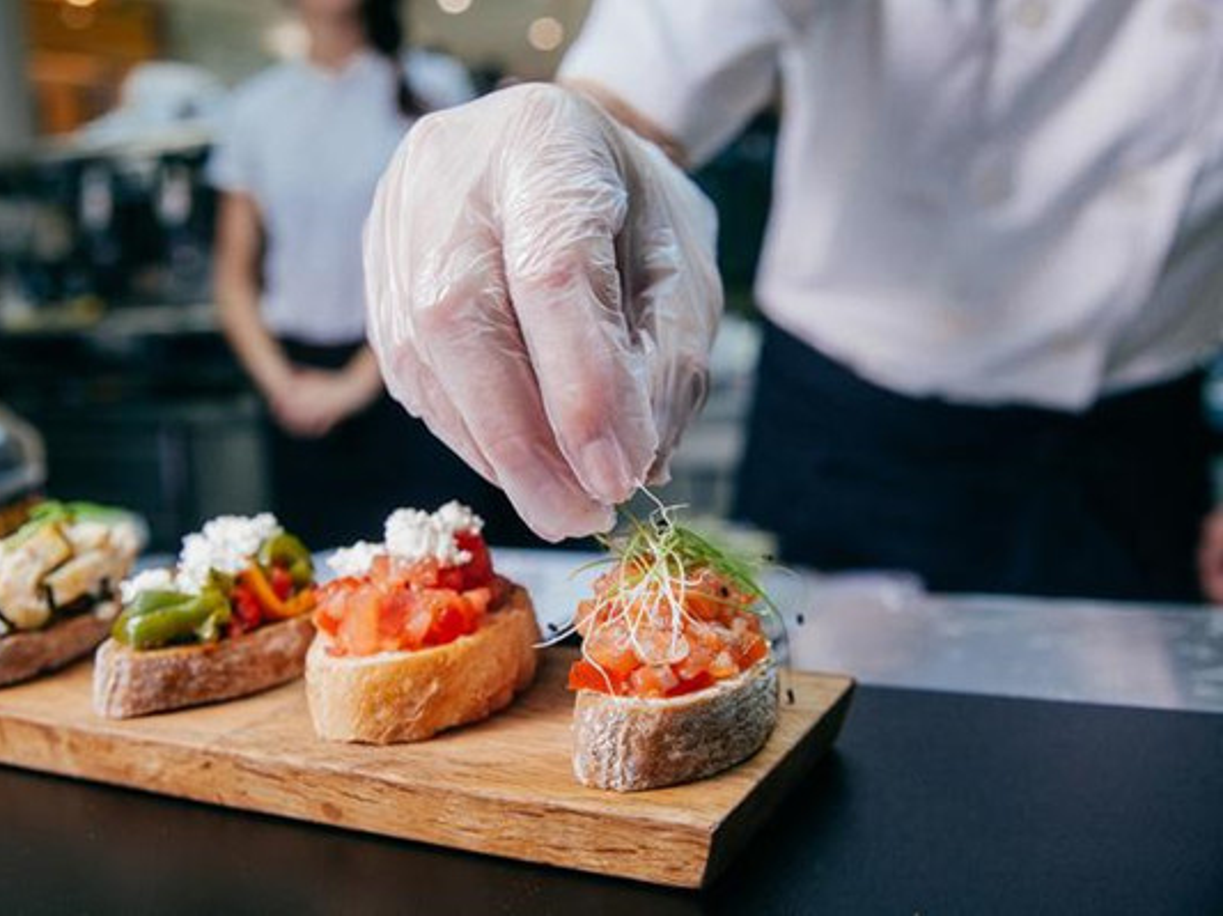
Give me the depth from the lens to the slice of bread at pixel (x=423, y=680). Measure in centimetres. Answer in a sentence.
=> In this image, the depth of the slice of bread at pixel (x=423, y=680) is roughly 65.2 centimetres.
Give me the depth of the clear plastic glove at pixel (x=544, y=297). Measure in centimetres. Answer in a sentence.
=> In this image, the depth of the clear plastic glove at pixel (x=544, y=297) is roughly 60.2 centimetres.
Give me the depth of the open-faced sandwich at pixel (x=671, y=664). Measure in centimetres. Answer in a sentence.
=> In this image, the depth of the open-faced sandwich at pixel (x=671, y=664) is roughly 62.0 centimetres.
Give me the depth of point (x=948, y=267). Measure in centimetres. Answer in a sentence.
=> In this image, the depth of point (x=948, y=267) is roughly 96.7 centimetres.
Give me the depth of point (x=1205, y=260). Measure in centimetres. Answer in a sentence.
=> In this image, the depth of point (x=1205, y=260) is roughly 95.7 centimetres.
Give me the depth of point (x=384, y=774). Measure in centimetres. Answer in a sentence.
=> In this image, the depth of point (x=384, y=774) is roughly 61.9 centimetres.
